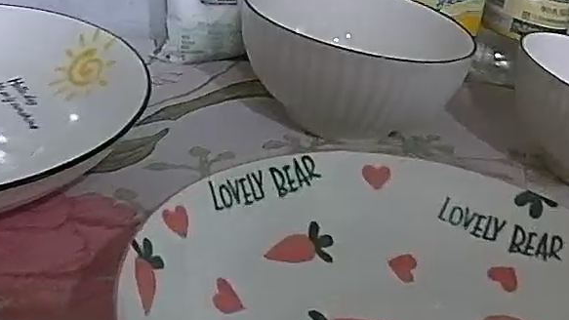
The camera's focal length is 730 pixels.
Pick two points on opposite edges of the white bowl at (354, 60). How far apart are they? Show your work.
True size ≈ 10.6 cm
Opposite edges: (243, 35), (456, 91)
Size in the image = √((456 - 243)² + (91 - 35)²) = 220 px
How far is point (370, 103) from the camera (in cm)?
33.0
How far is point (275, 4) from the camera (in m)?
0.38
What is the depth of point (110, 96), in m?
0.33
